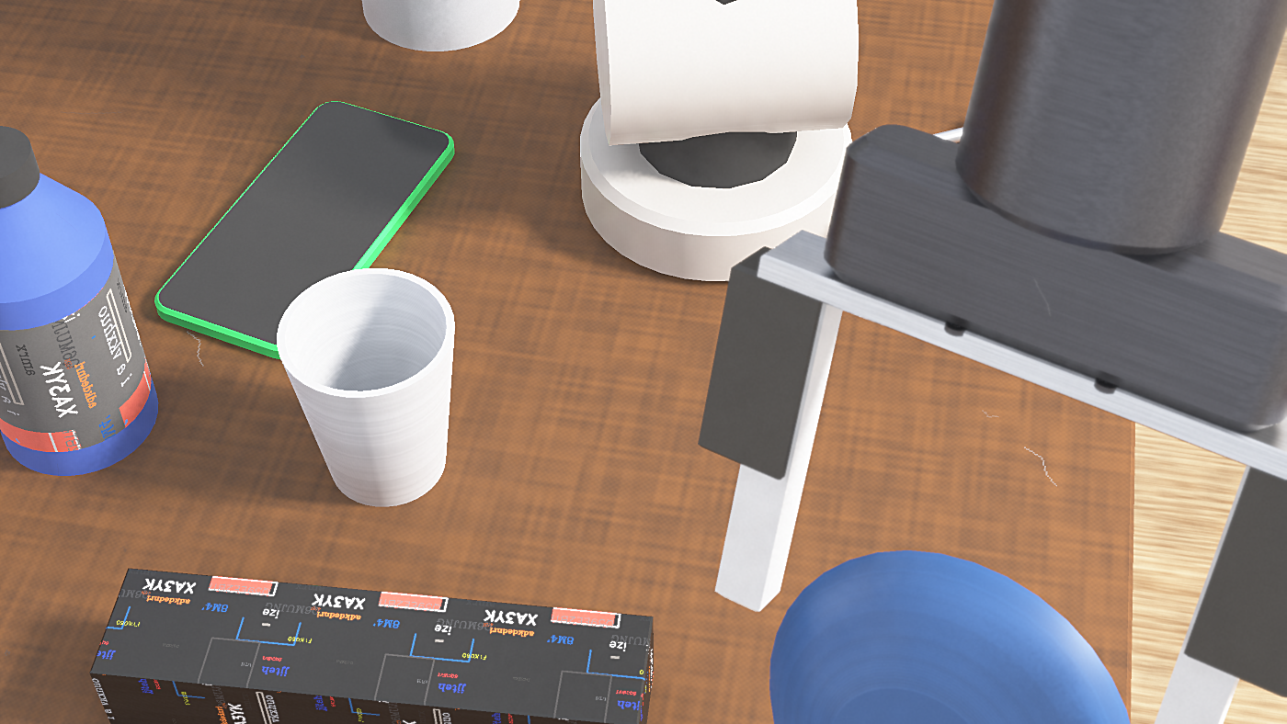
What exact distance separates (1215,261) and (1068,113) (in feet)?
0.148

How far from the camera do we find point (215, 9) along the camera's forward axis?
94.4 cm

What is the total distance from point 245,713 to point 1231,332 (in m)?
0.398

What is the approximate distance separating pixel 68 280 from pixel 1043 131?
0.428m

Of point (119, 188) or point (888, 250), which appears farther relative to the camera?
point (119, 188)

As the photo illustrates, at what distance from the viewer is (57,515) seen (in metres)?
0.727

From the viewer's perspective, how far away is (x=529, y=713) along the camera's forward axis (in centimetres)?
62.3

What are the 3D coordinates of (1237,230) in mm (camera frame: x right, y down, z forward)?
(646, -143, 2021)

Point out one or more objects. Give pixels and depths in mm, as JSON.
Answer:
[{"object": "phone", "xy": [304, 222], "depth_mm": 826}]

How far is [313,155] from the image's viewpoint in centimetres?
85.6

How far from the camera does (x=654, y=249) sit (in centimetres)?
80.1

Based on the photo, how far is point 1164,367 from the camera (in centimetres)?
37.4

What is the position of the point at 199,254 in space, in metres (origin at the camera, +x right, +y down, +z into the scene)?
(-0.194, -0.047, 0.813)

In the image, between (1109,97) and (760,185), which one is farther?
(760,185)

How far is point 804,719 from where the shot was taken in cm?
46.1

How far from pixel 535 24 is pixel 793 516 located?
0.531 metres

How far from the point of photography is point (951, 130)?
0.857 meters

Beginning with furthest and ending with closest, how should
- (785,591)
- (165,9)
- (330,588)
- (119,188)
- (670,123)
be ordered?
(165,9) > (119,188) > (670,123) > (785,591) > (330,588)
